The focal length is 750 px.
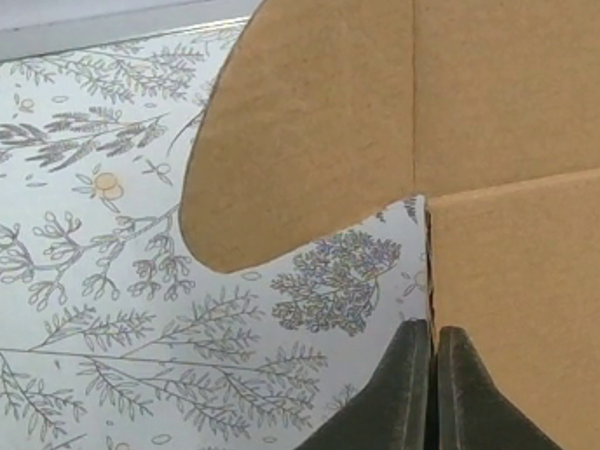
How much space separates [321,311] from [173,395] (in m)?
0.080

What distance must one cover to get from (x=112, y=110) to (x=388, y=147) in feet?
1.054

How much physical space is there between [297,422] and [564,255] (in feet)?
0.690

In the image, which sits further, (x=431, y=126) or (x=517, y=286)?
(x=517, y=286)

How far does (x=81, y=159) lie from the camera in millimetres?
426

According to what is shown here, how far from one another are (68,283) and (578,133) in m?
0.291

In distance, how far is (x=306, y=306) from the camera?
1.256 ft

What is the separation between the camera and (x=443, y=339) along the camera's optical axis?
0.132 metres

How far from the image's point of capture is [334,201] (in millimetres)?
149

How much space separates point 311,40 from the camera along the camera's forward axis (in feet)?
0.437

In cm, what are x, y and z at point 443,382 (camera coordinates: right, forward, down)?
(2.1, 10.8, 2.3)

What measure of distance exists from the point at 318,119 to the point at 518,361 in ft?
0.275

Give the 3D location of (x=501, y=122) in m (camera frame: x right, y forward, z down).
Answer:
(0.042, 0.151, -0.021)

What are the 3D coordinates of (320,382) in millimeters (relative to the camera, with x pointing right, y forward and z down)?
(11, 362, 76)

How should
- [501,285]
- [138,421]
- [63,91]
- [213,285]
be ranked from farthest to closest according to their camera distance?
[63,91]
[213,285]
[138,421]
[501,285]

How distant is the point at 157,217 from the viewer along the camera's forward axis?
1.338 ft

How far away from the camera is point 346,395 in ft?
1.179

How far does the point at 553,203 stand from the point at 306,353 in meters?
0.224

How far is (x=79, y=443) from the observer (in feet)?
1.144

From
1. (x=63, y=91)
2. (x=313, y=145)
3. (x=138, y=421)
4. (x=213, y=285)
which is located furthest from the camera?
(x=63, y=91)

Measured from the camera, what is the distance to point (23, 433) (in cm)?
35.1

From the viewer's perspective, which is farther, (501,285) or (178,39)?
(178,39)

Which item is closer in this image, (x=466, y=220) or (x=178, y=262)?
(x=466, y=220)
